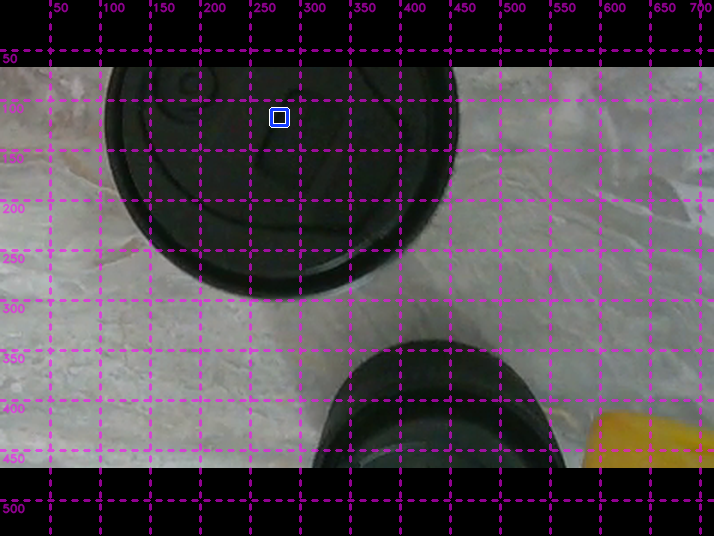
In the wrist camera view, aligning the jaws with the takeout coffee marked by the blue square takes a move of 0.3 cm right and 1.9 cm up.
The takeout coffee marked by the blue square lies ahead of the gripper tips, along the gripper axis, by 8.3 cm.
